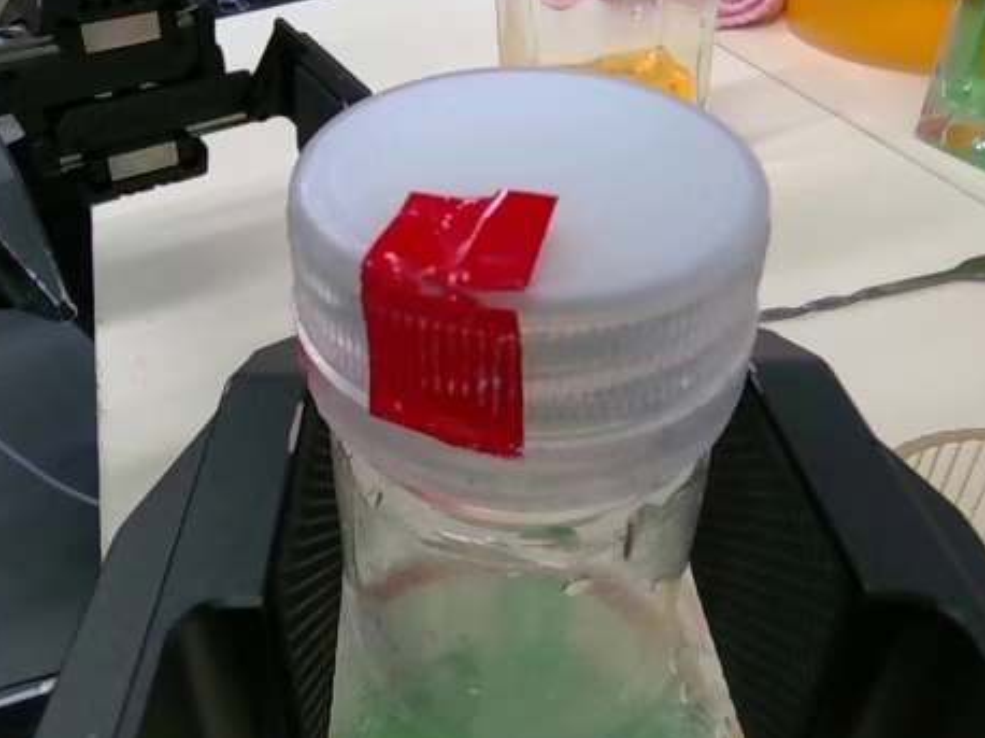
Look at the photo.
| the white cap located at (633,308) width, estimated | 34 mm. |
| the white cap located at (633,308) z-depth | 55 mm. |
